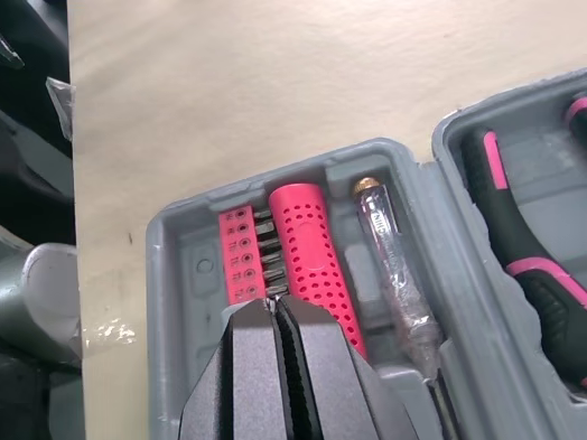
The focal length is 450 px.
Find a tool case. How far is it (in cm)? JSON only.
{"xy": [521, 419], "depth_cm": 13.0}
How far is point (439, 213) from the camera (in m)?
0.165
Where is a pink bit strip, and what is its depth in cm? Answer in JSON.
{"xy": [531, 263], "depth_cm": 14.8}
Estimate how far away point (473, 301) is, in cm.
14.8
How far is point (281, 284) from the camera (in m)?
0.183
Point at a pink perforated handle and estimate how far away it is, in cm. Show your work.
Position in the image: (316, 280)
Edge pixels: (287, 281), (338, 267)
Apparent size = sqrt((338 - 287)^2 + (281 - 267)^2) = 53 px
Physical size ≈ 2.0 cm
Distance = focal length * physical size / apparent size = 450 * 2.0 / 53 = 17.0 cm
